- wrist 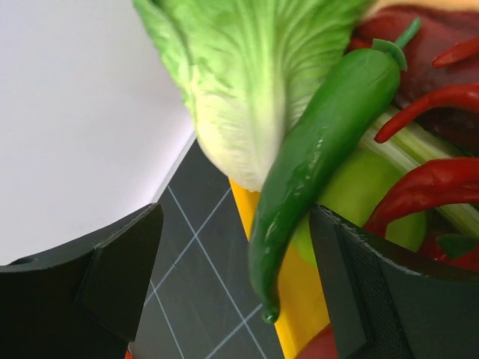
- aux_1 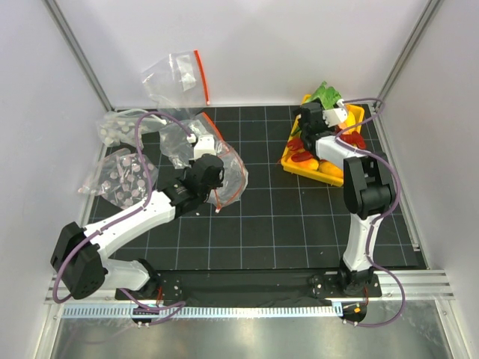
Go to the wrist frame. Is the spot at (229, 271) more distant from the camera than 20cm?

yes

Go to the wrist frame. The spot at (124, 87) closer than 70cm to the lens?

yes

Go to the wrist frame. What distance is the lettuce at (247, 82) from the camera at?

14cm

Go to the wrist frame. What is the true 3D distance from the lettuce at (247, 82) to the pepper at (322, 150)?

5cm

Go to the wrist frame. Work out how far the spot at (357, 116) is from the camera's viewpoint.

12cm

